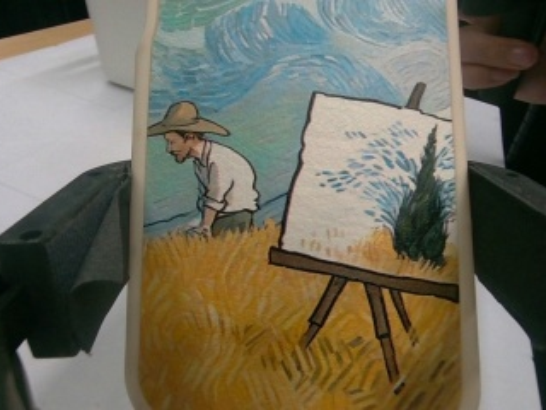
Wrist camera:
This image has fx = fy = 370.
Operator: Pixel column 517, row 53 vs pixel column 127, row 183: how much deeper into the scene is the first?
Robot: About 10.9 cm.
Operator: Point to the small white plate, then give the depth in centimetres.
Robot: I'd need a view that shows the small white plate, and this one doesn't.
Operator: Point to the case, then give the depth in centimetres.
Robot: column 296, row 212, 8.0 cm
